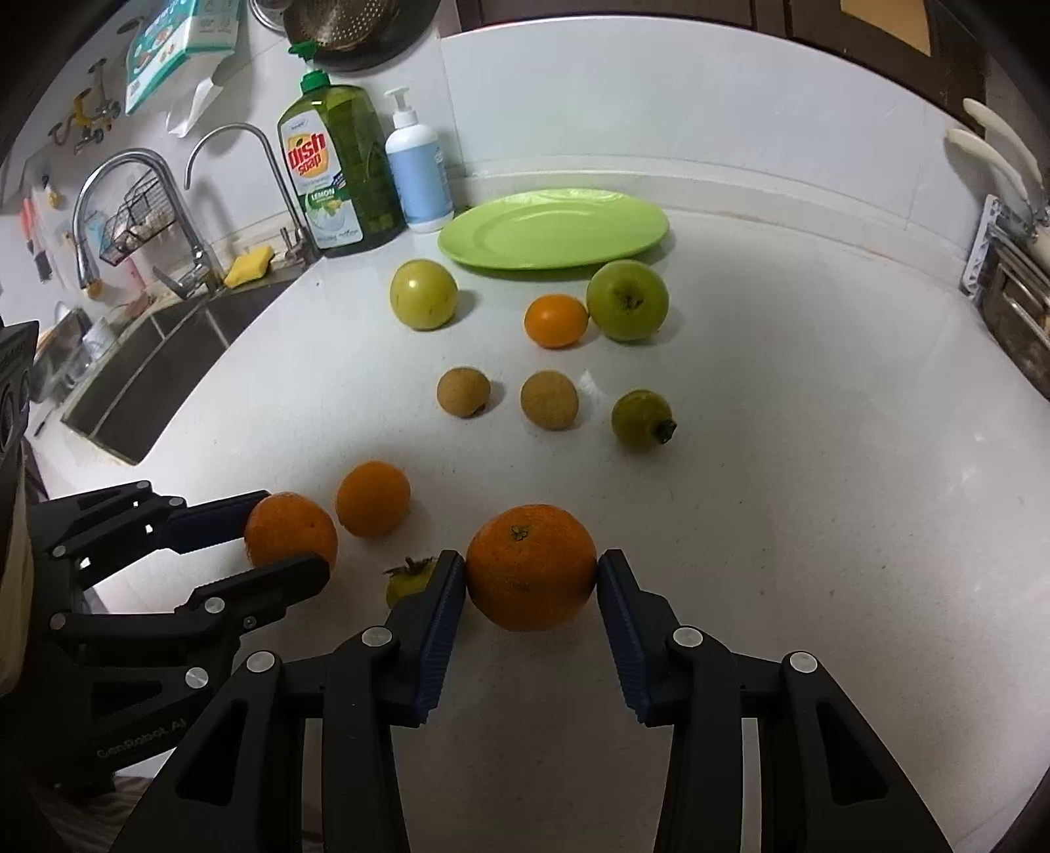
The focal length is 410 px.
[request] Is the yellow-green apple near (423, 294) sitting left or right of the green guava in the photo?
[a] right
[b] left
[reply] [b]
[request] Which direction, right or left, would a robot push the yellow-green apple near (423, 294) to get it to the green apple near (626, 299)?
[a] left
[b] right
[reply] [b]
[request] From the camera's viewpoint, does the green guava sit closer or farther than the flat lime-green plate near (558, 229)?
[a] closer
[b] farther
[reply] [a]
